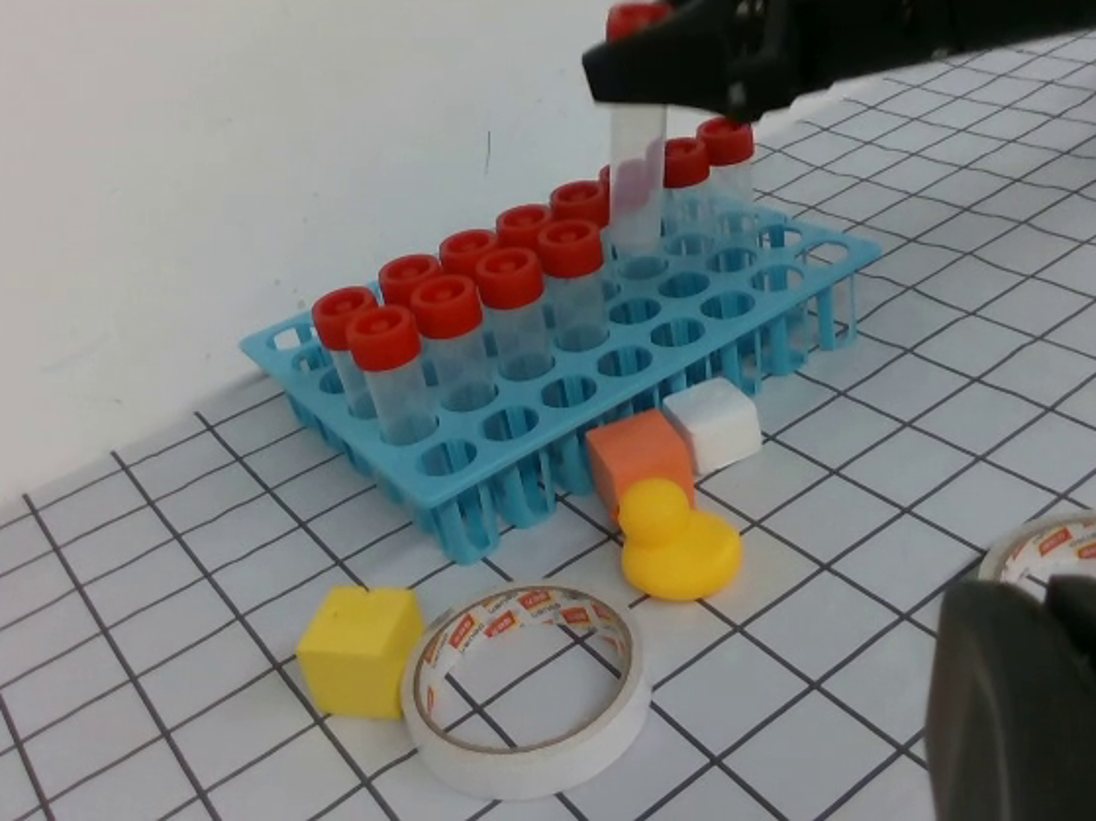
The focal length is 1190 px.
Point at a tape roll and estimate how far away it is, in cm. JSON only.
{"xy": [540, 771], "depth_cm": 39.6}
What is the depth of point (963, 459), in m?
0.528
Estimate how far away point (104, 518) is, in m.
0.587
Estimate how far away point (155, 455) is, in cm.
63.0
